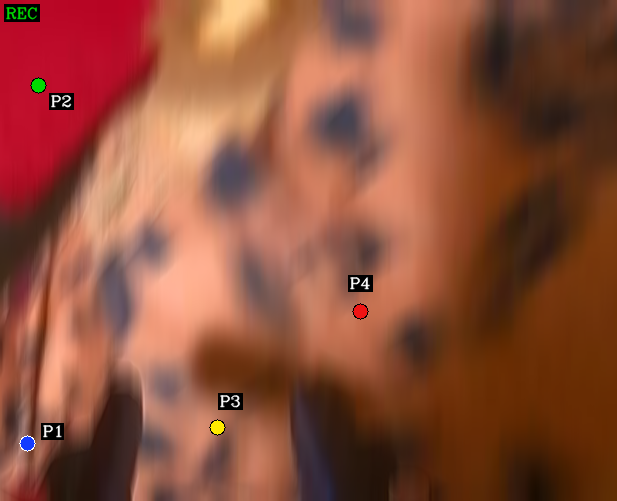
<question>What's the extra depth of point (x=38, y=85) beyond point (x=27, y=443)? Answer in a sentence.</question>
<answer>Compared with point (x=27, y=443), point (x=38, y=85) is farther from the lens by 5.8 cm.</answer>
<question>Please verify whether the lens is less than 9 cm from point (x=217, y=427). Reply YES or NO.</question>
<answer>NO.</answer>
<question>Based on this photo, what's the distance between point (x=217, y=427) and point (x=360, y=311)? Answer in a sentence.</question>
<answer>As the crow flies, point (x=217, y=427) to point (x=360, y=311) is 4.8 cm.</answer>
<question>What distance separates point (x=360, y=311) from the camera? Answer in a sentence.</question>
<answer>The scene depth at point (x=360, y=311) is 11.1 cm.</answer>
